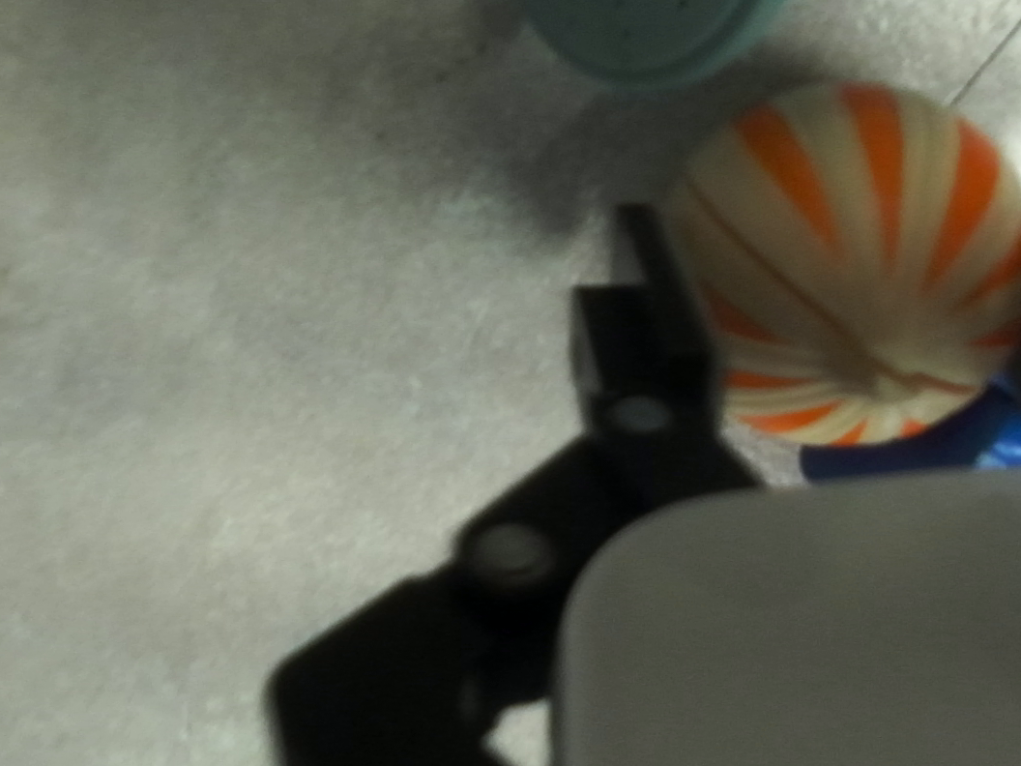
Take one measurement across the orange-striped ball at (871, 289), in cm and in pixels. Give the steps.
True size ≈ 4.5 cm
Edge pixels: (809, 86), (915, 432)
Apparent size = sqrt((915 - 809)^2 + (432 - 86)^2) = 362 px
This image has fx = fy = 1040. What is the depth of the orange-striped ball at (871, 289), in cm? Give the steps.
Depth = focal length * true size / apparent size = 1040 * 4.5 / 362 = 12.9 cm
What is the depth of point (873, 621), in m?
0.072
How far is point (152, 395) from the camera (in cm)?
18.8
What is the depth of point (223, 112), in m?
0.164
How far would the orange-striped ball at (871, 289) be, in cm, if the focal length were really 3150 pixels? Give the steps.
Depth = focal length * true size / apparent size = 3150 * 4.5 / 362 = 39.2 cm
